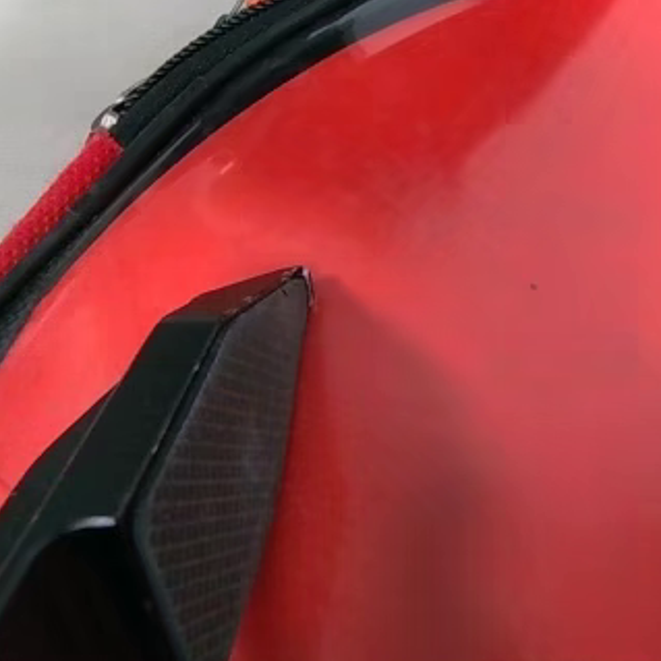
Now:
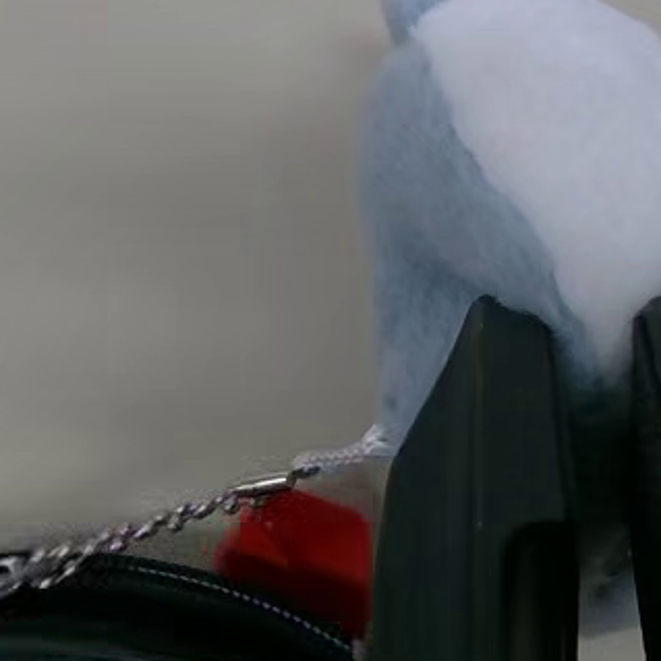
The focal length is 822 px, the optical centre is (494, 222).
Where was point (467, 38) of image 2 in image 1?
out of view
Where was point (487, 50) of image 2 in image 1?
out of view
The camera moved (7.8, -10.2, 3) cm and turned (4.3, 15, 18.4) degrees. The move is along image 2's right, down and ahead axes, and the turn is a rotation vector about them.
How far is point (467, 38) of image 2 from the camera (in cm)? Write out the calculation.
Same point in image 1: out of view, so can't triangulate
Depth ~ 9.3 cm
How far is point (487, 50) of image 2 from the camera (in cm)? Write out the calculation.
Same point in image 1: out of view, so can't triangulate
Depth ~ 9.1 cm
